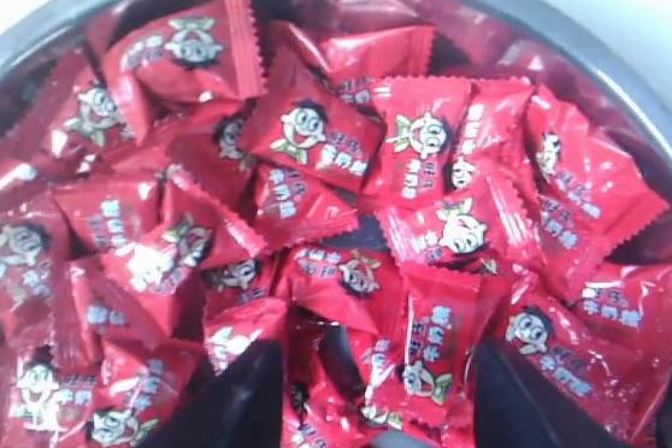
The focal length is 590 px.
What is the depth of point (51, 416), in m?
0.164
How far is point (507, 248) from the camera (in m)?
0.156
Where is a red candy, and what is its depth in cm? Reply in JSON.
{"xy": [194, 56], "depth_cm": 14.4}
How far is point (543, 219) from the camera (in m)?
0.164
